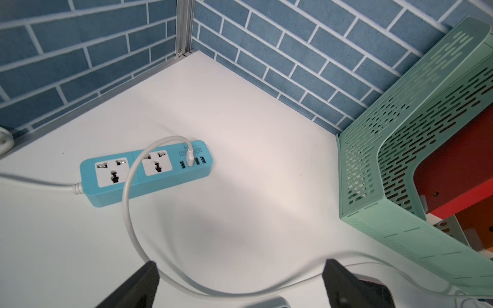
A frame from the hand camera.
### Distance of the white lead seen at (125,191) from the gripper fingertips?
About 0.137 metres

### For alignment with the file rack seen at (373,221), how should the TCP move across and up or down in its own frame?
Right: 0.230 metres; down: 0.129 metres

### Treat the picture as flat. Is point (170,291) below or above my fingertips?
Below

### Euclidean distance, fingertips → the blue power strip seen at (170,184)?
About 0.178 metres

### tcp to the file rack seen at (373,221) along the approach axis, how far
About 0.162 metres

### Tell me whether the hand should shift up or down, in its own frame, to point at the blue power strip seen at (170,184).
Down

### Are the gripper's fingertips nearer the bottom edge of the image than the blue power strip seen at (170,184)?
Yes

